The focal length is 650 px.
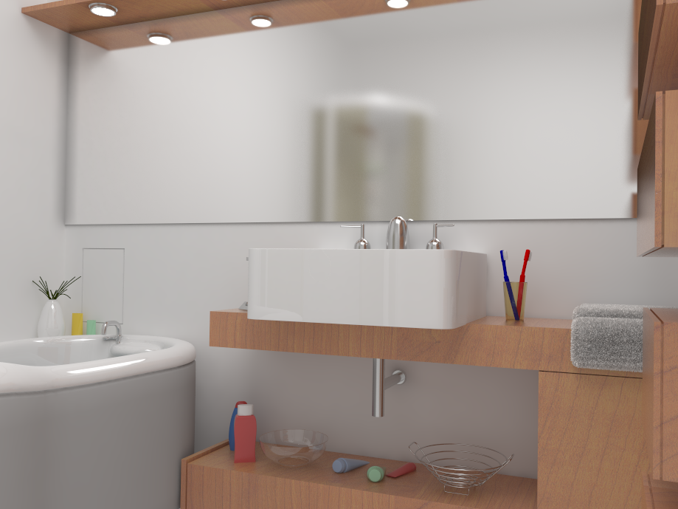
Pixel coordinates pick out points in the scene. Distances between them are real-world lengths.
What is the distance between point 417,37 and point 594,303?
113cm

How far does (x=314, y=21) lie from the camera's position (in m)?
2.55

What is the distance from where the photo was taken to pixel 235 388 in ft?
8.72

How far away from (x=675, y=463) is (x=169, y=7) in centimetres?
249

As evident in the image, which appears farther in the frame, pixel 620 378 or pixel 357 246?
pixel 357 246

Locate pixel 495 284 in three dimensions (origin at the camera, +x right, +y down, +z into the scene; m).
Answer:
(0.54, 0.10, 2.27)

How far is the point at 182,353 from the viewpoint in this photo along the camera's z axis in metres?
2.37

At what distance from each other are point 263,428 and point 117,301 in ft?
2.89

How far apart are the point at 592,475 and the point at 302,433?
41.9 inches

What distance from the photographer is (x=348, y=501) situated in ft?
6.81

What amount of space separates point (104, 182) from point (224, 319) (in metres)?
1.08

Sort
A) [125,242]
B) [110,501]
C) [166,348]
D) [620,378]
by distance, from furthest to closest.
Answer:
[125,242], [166,348], [110,501], [620,378]

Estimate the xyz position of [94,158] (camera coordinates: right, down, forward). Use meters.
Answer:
(-1.11, -0.43, 2.96)

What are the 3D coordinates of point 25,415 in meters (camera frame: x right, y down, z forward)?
(-0.79, 0.40, 1.66)

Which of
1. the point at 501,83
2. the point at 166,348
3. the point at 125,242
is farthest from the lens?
the point at 125,242

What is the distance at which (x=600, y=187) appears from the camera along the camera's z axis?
2.13 meters

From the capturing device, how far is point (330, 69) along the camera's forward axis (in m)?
2.52

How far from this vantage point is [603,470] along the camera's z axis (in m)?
1.79

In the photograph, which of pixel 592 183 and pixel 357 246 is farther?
pixel 357 246

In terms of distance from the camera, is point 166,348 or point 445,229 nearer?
point 445,229

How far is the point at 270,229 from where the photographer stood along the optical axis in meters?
2.61

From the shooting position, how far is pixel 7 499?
1.57m

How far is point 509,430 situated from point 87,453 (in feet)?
4.47
